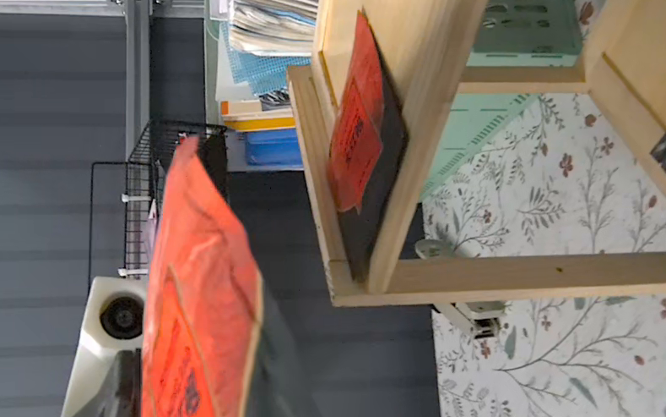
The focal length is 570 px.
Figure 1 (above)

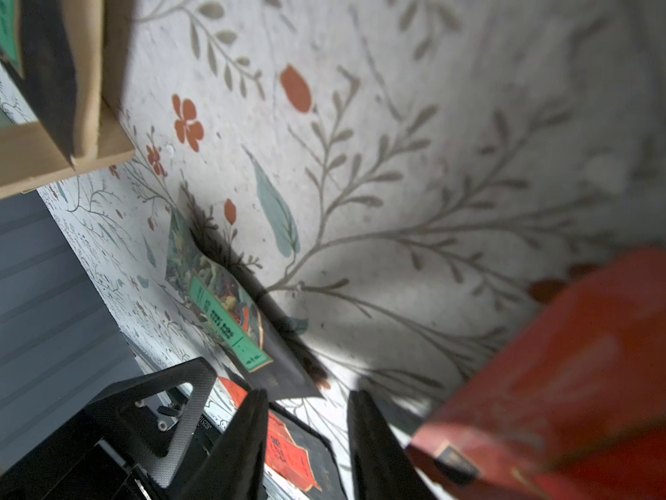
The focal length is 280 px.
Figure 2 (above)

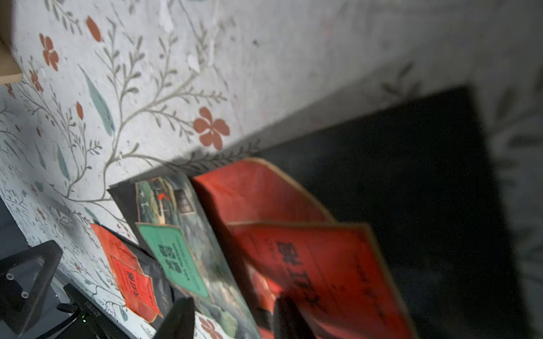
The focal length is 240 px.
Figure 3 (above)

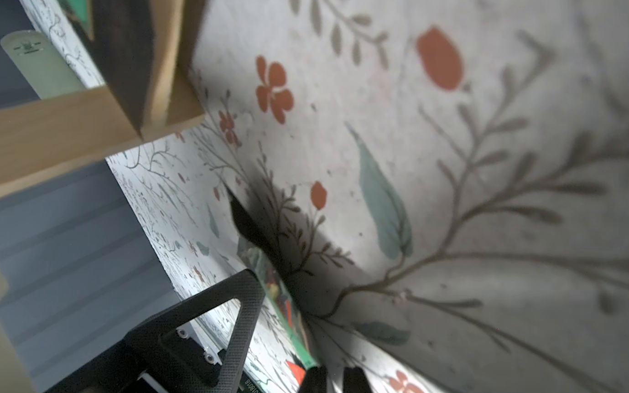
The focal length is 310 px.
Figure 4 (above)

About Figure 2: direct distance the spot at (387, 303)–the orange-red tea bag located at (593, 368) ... 4 centimeters.
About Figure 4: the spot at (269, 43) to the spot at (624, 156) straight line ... 7 centimeters.
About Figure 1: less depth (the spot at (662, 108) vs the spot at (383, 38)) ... The spot at (383, 38).
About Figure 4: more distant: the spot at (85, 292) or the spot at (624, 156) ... The spot at (85, 292).
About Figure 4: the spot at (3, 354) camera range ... 14 centimeters.
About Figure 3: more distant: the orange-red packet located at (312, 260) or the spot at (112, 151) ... The spot at (112, 151).
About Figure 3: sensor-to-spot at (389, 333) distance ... 8 centimeters.
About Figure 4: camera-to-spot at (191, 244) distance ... 26 centimeters.
